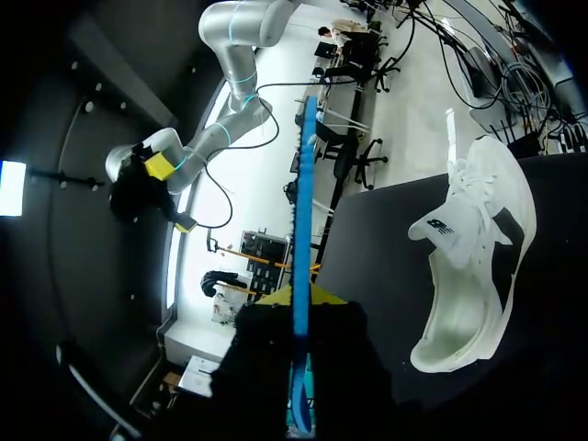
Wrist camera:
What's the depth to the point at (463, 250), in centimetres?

About 11.4cm.

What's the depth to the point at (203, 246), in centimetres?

About 311.0cm.

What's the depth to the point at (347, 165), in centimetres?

About 211.5cm.

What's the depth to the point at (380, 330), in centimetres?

About 33.9cm.

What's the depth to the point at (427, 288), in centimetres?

About 26.0cm.

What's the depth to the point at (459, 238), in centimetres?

About 11.6cm.

